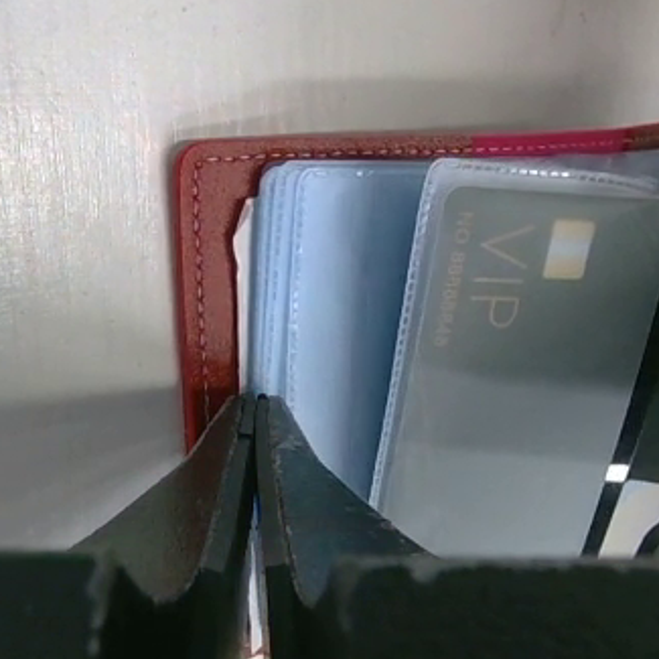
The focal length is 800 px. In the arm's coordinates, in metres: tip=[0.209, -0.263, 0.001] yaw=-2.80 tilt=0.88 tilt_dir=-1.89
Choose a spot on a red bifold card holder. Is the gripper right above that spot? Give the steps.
Red bifold card holder: at (220, 171)
Going straight down, the gripper lands at: (248, 411)
Gap right in the picture ≈ -0.007 m
Gap up in the picture ≈ 0.045 m
Picture right, in the arm's axes = (cos(yaw), sin(yaw)) = (cos(-2.80), sin(-2.80)) = (-0.942, -0.335)
Picture up, in the arm's axes = (-sin(yaw), cos(yaw)) = (0.335, -0.942)
Move = gap right × picture right + gap up × picture up = -0.007 × (-0.942, -0.335) + 0.045 × (0.335, -0.942) = (0.022, -0.040) m
Target = tip + move = (0.209, -0.263) + (0.022, -0.040) = (0.231, -0.303) m
Distance to move = √(0.022² + (-0.040)²) = 0.046 m
Lined up (within 0.02 m)? 0.046 ≥ 0.02, so no
